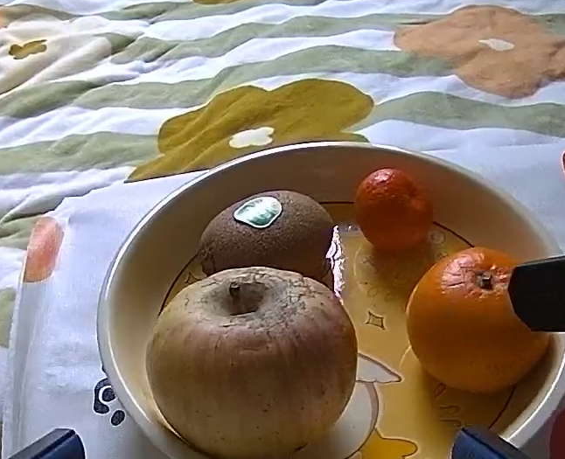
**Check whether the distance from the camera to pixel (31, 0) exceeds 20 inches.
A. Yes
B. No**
A

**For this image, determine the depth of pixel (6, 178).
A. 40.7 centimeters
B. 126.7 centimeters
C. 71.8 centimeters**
C

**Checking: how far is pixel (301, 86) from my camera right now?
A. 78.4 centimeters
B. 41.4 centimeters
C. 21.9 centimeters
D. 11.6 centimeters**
A

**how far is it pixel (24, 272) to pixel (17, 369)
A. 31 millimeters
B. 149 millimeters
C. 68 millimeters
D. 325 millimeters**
C

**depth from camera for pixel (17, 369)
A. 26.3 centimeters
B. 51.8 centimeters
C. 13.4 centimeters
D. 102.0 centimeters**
A

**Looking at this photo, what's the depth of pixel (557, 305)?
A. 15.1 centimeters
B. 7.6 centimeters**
A

